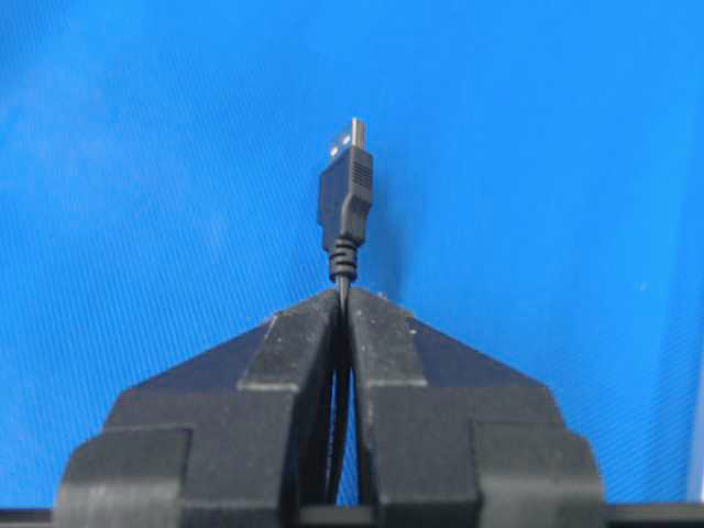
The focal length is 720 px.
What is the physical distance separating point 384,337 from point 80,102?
0.134 metres

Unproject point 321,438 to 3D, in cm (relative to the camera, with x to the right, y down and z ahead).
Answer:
(-0.4, 2.7, 11.6)

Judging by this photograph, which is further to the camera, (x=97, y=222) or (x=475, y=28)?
(x=475, y=28)

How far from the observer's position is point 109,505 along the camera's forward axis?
7.9 cm

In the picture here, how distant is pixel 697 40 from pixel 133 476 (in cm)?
23.7

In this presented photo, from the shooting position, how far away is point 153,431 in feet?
0.273

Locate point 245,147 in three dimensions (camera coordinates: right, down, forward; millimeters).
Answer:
(-29, -36, 205)

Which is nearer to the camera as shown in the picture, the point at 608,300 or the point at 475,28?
the point at 608,300

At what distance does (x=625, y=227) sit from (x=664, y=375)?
44 millimetres

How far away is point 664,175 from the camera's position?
0.214 meters

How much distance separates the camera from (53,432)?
16.5 cm

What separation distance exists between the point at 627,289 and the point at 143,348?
12.9 centimetres

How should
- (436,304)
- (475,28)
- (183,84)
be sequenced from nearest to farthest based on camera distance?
(436,304)
(183,84)
(475,28)

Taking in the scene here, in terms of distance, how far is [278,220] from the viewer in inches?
7.69

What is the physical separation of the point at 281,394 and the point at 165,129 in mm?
130

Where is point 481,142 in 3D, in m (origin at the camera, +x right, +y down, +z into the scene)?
(0.040, -0.039, 0.213)

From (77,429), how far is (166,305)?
3.6 centimetres

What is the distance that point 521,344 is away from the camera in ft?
0.610

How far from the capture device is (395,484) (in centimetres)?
7.7

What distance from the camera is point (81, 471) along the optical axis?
0.079 meters

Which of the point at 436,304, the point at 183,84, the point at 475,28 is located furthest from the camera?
the point at 475,28

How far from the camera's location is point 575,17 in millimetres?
240

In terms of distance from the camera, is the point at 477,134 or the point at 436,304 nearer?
the point at 436,304
